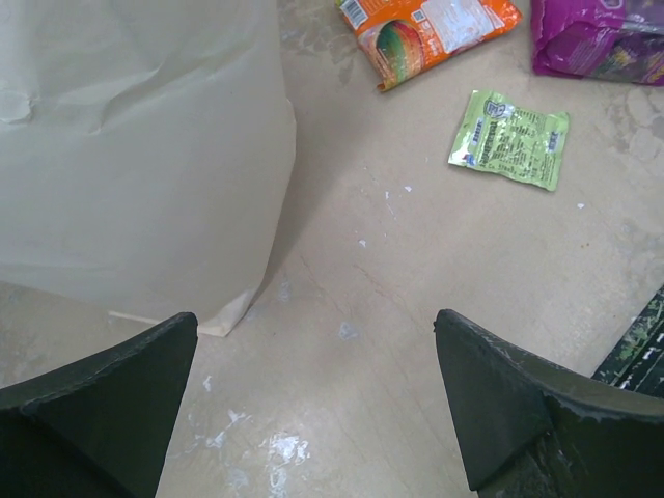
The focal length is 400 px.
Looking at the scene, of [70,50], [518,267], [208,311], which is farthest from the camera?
[518,267]

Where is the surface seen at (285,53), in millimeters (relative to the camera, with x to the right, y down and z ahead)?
(-58, -226, 455)

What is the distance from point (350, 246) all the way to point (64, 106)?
27.0cm

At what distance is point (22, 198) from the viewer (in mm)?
169

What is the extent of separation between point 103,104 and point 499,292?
0.334 metres

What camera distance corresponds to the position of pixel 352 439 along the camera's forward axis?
1.125ft

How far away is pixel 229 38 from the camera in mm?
183

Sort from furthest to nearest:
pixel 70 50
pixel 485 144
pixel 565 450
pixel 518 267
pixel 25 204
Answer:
pixel 485 144
pixel 518 267
pixel 25 204
pixel 70 50
pixel 565 450

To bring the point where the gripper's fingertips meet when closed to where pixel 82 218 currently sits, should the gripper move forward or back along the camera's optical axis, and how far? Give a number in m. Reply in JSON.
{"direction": "forward", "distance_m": 0.044}

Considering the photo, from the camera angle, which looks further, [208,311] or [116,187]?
[208,311]

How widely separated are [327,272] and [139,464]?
0.286 m

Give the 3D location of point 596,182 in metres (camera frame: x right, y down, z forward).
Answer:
(0.253, -0.069, 0.390)

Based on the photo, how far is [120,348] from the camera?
10.4 cm

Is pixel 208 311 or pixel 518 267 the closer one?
pixel 208 311

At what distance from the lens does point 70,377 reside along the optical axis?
8.5 cm

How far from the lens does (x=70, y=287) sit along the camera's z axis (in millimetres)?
247

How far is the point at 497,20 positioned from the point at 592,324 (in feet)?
1.066

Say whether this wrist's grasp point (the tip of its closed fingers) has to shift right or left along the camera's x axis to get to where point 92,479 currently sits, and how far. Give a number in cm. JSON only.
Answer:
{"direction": "left", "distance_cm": 4.3}

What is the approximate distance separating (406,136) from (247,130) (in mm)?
227

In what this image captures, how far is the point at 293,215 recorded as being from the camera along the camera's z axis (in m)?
0.401

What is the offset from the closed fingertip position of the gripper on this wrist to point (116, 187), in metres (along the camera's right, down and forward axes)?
(-0.096, -0.056, 0.041)

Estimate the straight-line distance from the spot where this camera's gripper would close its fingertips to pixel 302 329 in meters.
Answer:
0.228

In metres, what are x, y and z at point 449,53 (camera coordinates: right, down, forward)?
(0.118, -0.209, 0.421)

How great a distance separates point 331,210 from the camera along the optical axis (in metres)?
0.400

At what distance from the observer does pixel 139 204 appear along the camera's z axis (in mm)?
205

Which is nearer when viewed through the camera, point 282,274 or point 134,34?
point 134,34

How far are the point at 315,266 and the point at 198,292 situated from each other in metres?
0.118
